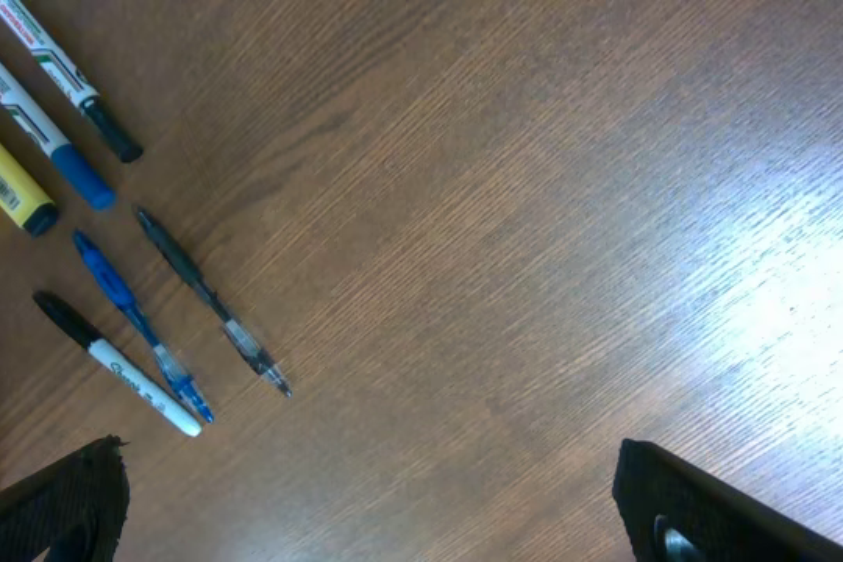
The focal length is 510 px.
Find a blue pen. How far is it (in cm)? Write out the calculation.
Location: (111, 283)
Endpoints: (76, 231), (208, 422)
Span in the image = √((208 - 76)² + (422 - 231)²) = 232 px
Actual span ≈ 14.5 cm
Depth = focal length · actual span / span in the image = 510 · 14.5 / 232 = 31.9 cm
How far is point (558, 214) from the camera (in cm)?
26.7
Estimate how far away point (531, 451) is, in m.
0.292
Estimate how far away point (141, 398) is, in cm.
33.1
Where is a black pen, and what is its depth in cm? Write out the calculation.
Location: (253, 353)
Endpoints: (136, 210), (288, 396)
Span in the image = √((288 - 136)² + (396 - 210)²) = 240 px
Actual span ≈ 14.6 cm
Depth = focal length · actual span / span in the image = 510 · 14.6 / 240 = 31.0 cm
